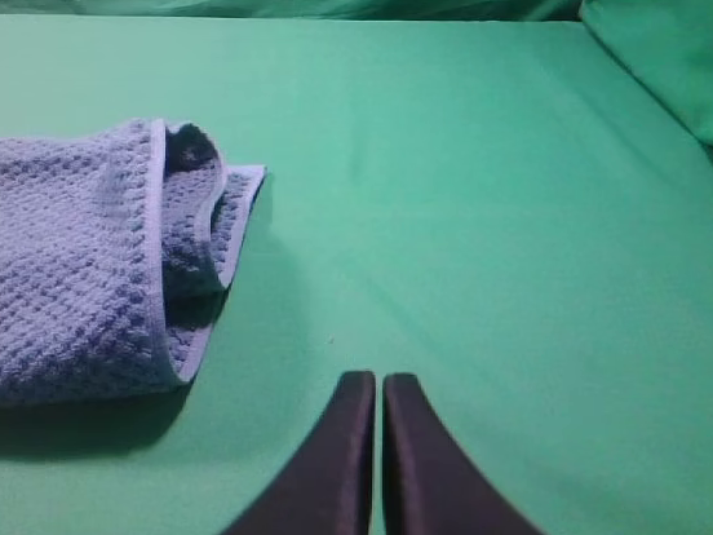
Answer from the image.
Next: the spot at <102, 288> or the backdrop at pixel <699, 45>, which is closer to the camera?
the spot at <102, 288>
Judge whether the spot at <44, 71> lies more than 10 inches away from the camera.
yes
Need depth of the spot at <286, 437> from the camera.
about 269 millimetres
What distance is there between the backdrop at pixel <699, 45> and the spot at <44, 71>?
about 532 millimetres
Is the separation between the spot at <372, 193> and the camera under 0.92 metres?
yes
